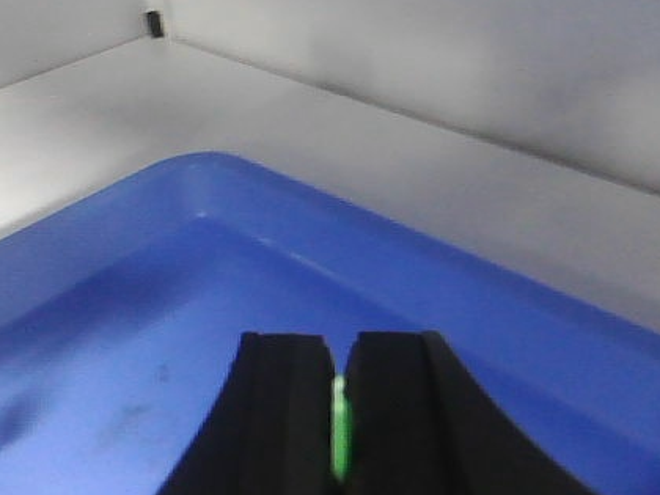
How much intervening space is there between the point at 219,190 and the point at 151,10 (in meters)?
0.353

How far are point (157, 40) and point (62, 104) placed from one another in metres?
0.141

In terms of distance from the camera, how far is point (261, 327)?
342 millimetres

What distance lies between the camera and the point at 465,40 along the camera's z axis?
1.498 feet

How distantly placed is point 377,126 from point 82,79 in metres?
0.275

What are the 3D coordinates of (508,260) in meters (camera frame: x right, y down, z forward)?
(0.084, 0.006, 0.369)

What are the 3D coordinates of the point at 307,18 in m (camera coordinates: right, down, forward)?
(-0.017, -0.167, 0.553)

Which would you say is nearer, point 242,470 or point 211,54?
point 242,470

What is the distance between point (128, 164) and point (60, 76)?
19.5cm

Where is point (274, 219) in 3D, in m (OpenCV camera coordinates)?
(-0.028, -0.014, 0.389)

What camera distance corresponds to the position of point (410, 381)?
0.107 m

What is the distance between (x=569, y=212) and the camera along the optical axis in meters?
0.399

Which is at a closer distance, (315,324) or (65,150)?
(315,324)

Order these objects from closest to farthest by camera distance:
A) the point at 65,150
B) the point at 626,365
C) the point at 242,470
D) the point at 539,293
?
1. the point at 242,470
2. the point at 626,365
3. the point at 539,293
4. the point at 65,150

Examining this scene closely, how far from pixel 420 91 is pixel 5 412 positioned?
1.029 ft

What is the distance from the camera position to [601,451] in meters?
0.271

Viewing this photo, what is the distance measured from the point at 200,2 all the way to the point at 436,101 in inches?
10.05

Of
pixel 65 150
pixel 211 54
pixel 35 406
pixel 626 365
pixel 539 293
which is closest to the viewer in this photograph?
pixel 626 365

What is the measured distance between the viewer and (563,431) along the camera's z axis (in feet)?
0.919

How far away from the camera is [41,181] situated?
490mm

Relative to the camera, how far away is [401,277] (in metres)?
0.336

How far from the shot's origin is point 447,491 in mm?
87

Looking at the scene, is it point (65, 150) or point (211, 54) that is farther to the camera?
point (211, 54)
